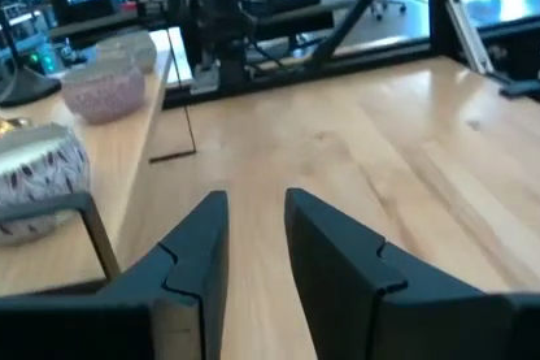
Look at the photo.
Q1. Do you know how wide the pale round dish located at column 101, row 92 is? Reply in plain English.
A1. Around 5.9 centimetres across.

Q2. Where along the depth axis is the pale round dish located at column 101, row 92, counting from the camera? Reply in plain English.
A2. That's 30.1 centimetres.

